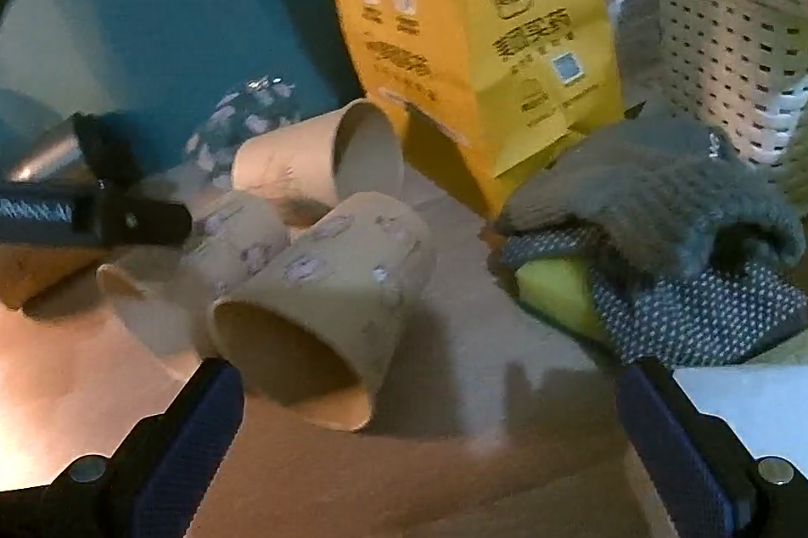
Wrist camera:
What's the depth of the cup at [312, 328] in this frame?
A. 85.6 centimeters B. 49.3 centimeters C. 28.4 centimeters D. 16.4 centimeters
D.
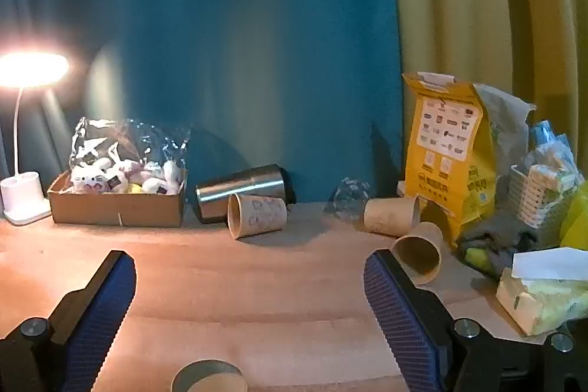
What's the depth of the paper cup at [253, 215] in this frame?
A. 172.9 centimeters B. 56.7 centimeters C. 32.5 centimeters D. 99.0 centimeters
B.
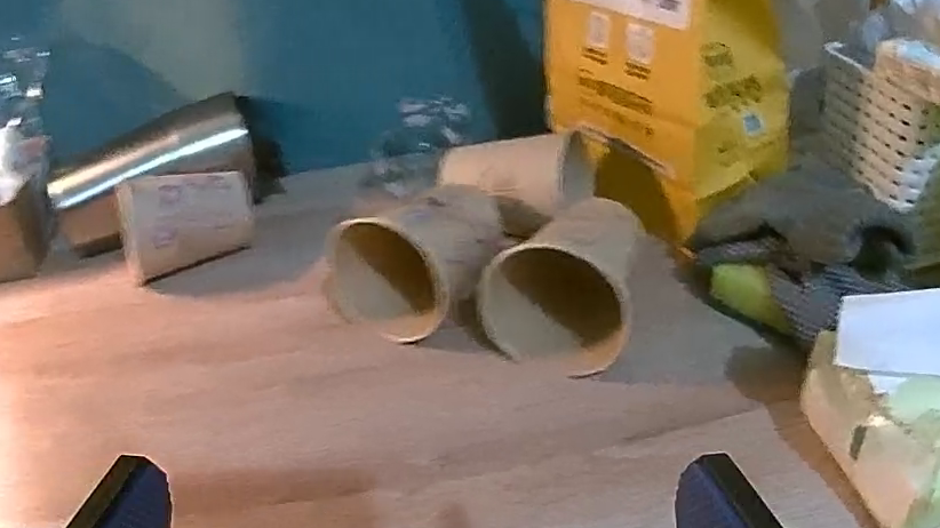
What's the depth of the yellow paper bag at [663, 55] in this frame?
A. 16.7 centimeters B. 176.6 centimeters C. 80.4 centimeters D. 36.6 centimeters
D.
